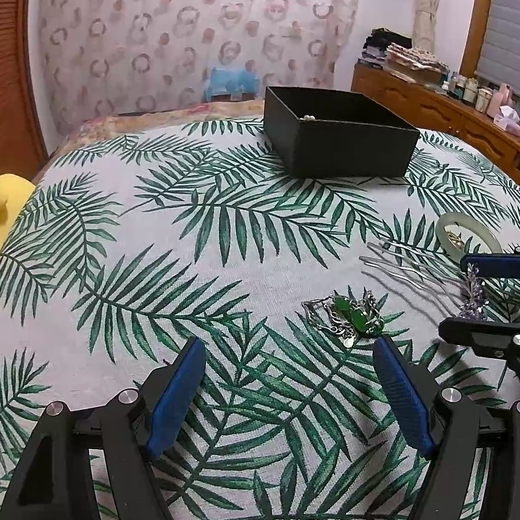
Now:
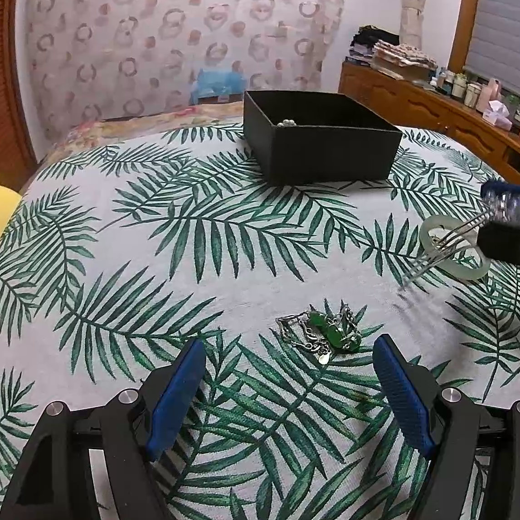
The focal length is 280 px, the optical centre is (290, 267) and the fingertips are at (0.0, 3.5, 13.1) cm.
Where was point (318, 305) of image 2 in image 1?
[342, 291]
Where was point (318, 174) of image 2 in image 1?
[338, 168]
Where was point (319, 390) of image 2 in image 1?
[344, 372]
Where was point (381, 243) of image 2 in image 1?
[400, 236]
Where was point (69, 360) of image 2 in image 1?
[87, 340]
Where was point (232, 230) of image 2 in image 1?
[256, 217]
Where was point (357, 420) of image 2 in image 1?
[380, 403]
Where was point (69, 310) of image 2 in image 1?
[88, 291]
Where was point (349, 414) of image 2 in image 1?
[373, 396]
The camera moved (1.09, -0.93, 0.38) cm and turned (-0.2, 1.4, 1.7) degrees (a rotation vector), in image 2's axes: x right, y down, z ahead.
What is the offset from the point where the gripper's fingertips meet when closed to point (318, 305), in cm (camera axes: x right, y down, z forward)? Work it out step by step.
Same point in image 1: (342, 291)
Lens distortion: small
Without the rotation = (342, 291) rotated by (0.2, -1.4, -1.7) degrees = (336, 288)
Parallax in x = 336 - 318 = 18 px
Pixels from centre = 336 - 290 = 46 px
Depth = (focal length · move right - pixels from centre · move ahead) / parallax = (280 · 1.09 - 46 · 0.38) / 18 = (305.2 - 17.48) / 18 = 287.72 / 18 = 16.0 cm
Right of the camera = (x - centre x) · depth / focal length = (318 - 290) · 16.0 / 280 = 1.6 cm
Down from the camera = (y - centre y) · depth / focal length = (305 - 267) · 16.0 / 280 = 2.2 cm
From the fingertips = (right, down, depth) - fingertips = (1.6, 2.2, 16.0) - (0.0, 3.5, 13.1) = (1.6, -1.3, 2.9) cm
Between the fingers? no
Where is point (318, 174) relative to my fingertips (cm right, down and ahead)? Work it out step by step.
Same point in image 1: (338, 168)
Lens distortion: too large to triangulate
Depth ≈ 23.9 cm
Right of the camera ≈ 2.5 cm
Down from the camera ≈ -8.4 cm
From the fingertips = (right, down, depth) - fingertips = (2.5, -8.4, 23.9) - (0.0, 3.5, 13.1) = (2.5, -11.9, 10.8) cm
Between the fingers? no
